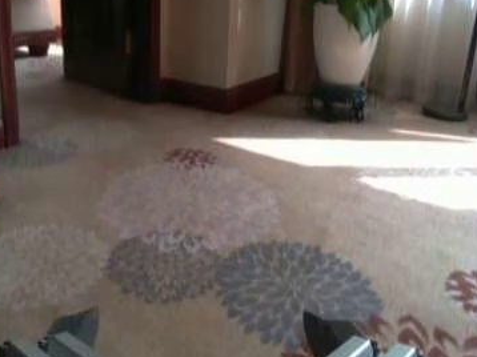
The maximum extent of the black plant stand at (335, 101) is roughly 0.275m.
